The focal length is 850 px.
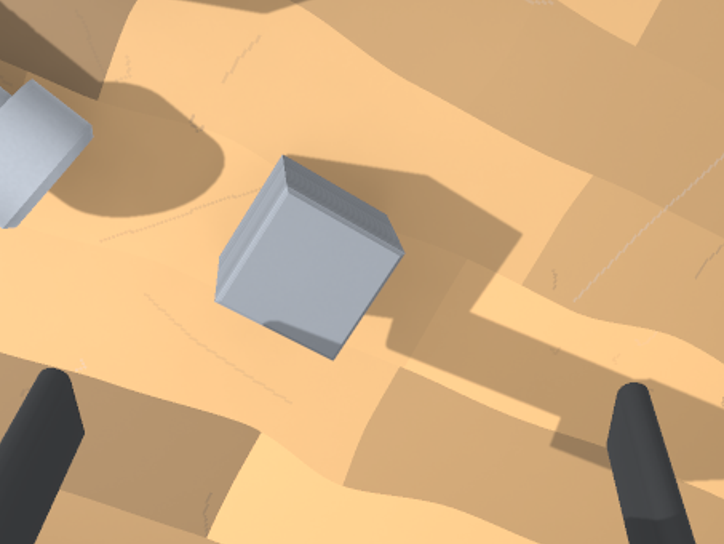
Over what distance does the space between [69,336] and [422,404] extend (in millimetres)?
81

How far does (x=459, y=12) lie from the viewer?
6.70 inches

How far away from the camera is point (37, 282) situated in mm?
181

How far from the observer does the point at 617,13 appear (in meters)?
0.174

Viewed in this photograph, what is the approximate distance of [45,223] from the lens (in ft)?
0.579

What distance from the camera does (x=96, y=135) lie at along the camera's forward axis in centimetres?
17.1

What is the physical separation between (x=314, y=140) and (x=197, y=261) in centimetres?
3.6

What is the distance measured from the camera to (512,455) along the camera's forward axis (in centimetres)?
21.1

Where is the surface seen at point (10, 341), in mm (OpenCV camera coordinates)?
(-74, 15, 185)

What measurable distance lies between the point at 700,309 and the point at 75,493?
154 millimetres

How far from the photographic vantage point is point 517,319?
19.8cm

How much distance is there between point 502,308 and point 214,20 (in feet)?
0.294

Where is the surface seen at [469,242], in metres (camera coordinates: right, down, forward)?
(0.024, -0.007, 0.189)

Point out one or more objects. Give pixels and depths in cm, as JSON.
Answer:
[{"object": "block", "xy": [307, 260], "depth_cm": 15.8}]

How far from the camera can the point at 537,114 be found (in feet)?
0.590
